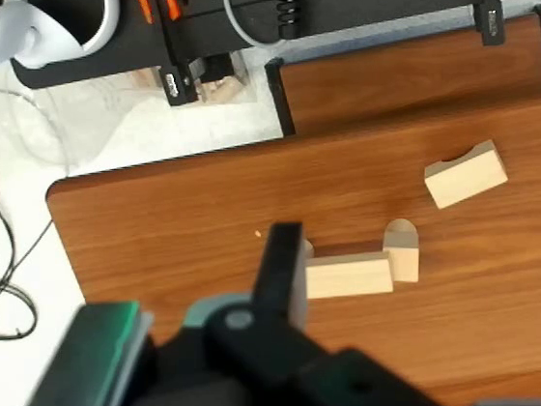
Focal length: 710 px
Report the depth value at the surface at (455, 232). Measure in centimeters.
61.2 centimeters.

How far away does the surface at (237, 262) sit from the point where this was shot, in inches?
26.5 inches.

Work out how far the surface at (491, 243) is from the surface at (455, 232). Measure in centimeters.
3.3 centimeters.

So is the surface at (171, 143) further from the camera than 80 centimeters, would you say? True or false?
True.

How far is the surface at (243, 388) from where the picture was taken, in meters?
0.110 meters.

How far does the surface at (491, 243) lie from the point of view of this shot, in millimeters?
608 millimeters.

